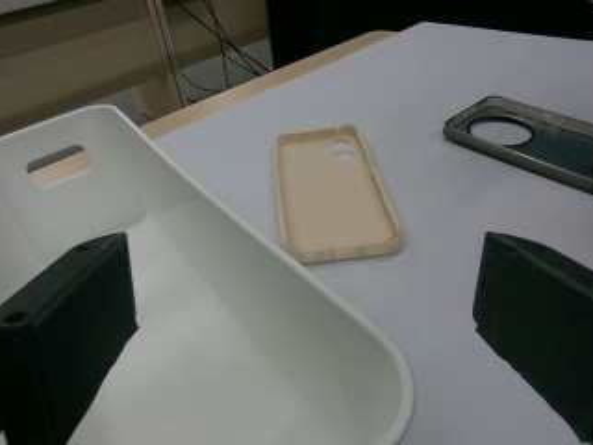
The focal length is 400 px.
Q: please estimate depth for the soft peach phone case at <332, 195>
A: About 32.9 cm
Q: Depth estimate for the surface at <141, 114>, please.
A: About 212.0 cm
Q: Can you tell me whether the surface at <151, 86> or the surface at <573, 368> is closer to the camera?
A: The surface at <573, 368>
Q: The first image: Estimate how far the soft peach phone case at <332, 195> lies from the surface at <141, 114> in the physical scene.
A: About 206.6 cm
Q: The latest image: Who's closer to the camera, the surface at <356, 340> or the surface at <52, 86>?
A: The surface at <356, 340>
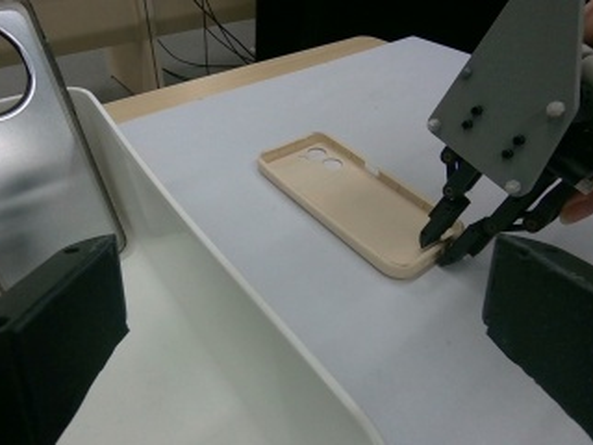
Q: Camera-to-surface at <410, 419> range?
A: About 20.6 cm
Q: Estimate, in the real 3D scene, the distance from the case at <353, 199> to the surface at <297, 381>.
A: About 22.1 cm
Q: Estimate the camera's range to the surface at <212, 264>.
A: About 16.0 cm
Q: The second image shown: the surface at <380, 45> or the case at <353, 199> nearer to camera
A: The case at <353, 199>
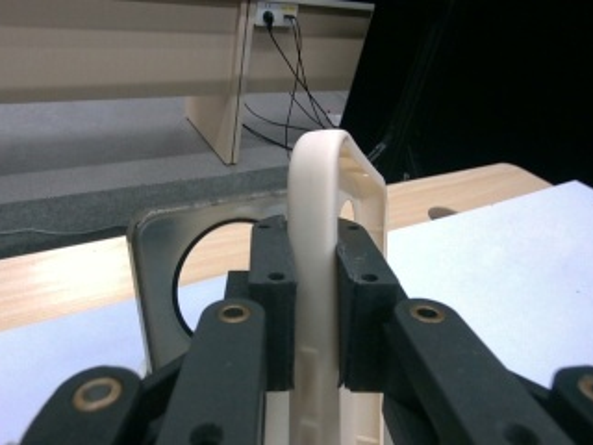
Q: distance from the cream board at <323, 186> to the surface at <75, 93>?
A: About 150.8 cm
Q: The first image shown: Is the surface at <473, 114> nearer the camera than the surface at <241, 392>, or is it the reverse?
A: The surface at <241, 392>
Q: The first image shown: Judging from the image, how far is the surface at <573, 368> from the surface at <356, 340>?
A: About 6.2 cm
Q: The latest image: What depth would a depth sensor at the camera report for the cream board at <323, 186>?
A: About 9.5 cm
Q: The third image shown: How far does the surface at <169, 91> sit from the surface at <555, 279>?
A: About 140.5 cm
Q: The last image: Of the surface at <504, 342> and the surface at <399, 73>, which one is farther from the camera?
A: The surface at <399, 73>
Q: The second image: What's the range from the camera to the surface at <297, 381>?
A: About 13.5 cm
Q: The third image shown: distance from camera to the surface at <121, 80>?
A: About 136.8 cm
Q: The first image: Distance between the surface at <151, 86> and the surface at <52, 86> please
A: About 51.0 cm
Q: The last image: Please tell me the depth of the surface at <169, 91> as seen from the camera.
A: About 147.5 cm
